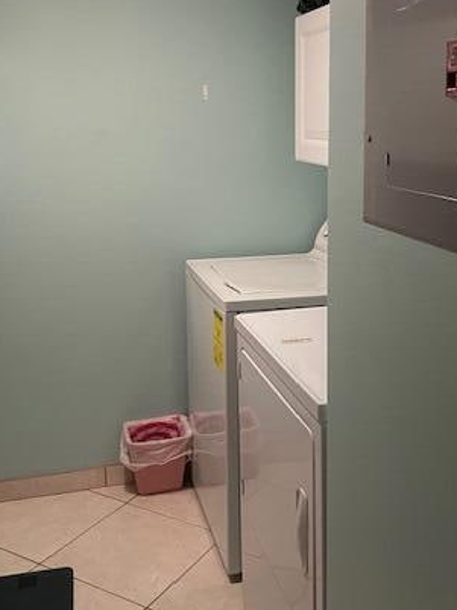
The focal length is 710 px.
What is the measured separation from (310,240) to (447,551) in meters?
2.24

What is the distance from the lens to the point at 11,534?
288cm

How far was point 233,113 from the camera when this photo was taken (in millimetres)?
3000

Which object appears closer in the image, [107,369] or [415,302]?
[415,302]

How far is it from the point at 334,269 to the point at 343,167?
0.21 m

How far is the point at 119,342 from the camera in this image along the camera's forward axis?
3.12 m

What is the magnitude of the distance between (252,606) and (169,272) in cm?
139

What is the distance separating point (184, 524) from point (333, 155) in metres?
1.97

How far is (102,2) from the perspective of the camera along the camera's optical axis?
109 inches

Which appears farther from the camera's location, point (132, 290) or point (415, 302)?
point (132, 290)

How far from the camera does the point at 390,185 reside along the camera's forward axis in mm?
1161

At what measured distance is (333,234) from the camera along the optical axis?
4.73 feet

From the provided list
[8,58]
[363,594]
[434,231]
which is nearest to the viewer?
[434,231]

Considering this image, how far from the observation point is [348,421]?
56.4 inches

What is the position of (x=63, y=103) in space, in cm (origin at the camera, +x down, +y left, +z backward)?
(-82, 67, -282)

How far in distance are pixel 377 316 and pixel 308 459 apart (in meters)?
0.51

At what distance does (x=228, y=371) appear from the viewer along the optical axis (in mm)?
2357

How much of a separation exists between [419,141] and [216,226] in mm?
2085

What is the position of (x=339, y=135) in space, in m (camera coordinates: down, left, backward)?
(-0.33, -0.22, -1.37)

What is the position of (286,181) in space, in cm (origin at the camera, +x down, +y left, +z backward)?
(-56, -26, -313)

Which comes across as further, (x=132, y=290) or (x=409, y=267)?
(x=132, y=290)

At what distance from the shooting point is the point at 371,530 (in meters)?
1.37

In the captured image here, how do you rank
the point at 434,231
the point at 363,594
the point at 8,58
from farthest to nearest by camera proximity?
the point at 8,58 → the point at 363,594 → the point at 434,231
